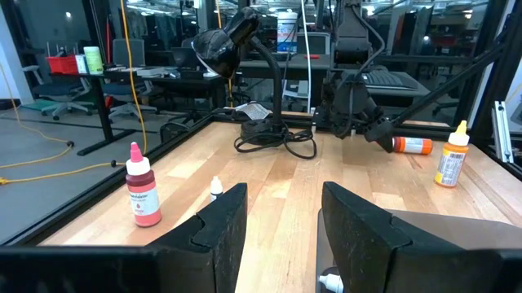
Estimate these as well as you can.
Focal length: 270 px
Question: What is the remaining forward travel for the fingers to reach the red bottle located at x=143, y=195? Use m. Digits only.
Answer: 0.208

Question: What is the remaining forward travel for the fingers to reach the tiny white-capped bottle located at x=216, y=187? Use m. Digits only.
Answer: 0.264

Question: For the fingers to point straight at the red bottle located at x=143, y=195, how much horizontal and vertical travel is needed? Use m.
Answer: 0.170 to the left; 0.121 down

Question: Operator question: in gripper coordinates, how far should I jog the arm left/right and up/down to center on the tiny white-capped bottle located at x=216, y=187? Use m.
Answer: 0.083 to the left; 0.138 down

